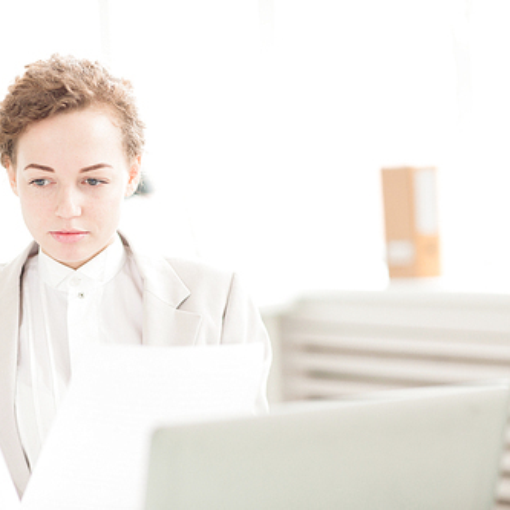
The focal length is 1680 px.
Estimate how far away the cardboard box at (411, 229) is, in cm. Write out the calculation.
Endpoints: (408, 166), (413, 277)
True size: about 23.4 cm
Size in pixels = sqrt((413 - 408)^2 + (277 - 166)^2) = 111 px
Distance = focal length * true size / size in pixels = 1680 * 23.4 / 111 = 354.2 cm
